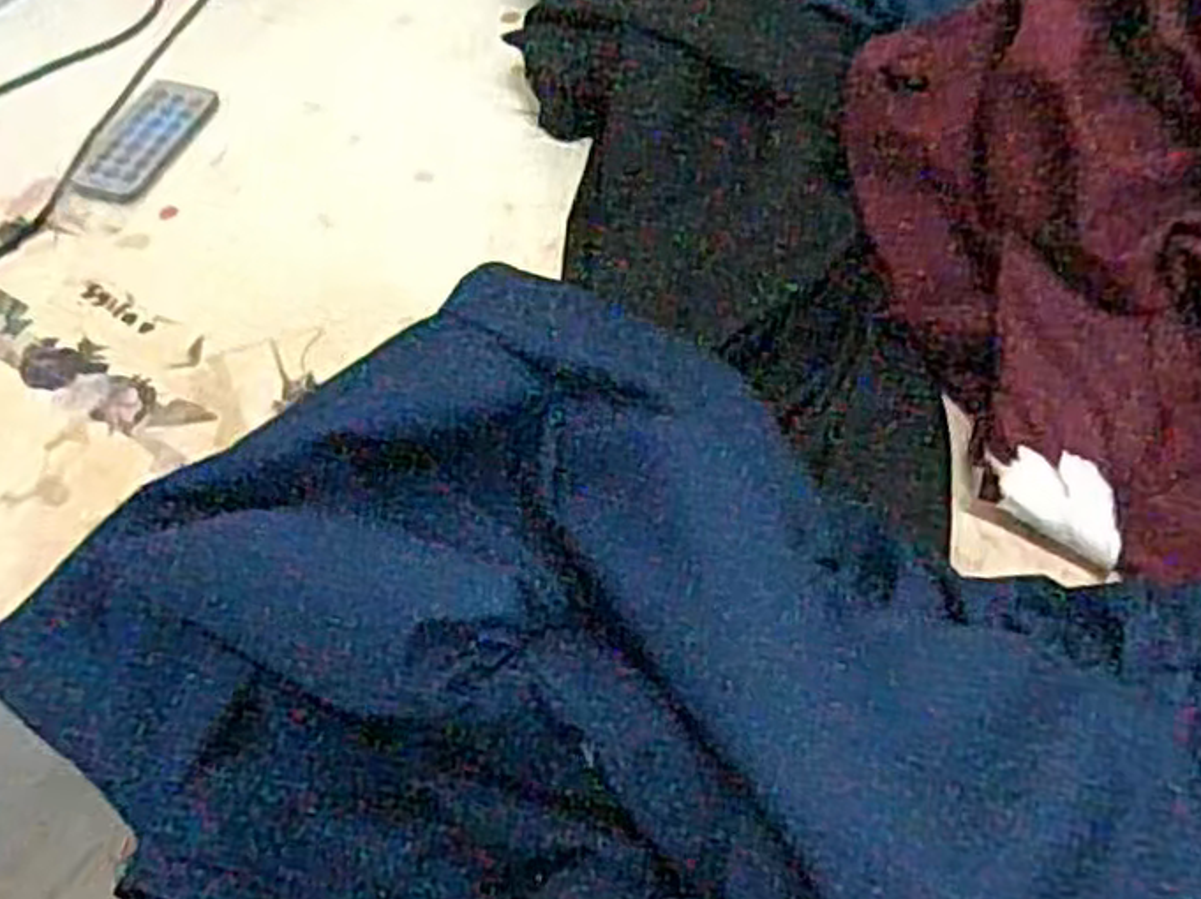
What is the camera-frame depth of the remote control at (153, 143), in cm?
60.1
